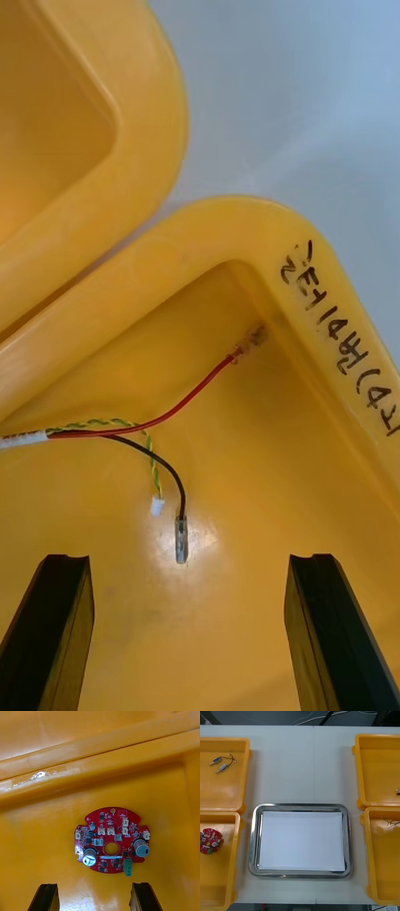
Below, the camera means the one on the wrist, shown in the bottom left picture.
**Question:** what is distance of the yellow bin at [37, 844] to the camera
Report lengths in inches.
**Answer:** 8.2 in

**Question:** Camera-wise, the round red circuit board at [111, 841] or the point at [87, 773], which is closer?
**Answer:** The point at [87, 773]

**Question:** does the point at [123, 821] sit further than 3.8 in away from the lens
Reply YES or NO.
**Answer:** YES

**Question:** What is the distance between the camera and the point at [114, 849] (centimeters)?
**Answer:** 20.6 cm

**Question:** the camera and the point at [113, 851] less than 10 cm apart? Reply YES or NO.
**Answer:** NO

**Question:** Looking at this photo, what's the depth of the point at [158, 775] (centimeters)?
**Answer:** 19.8 cm

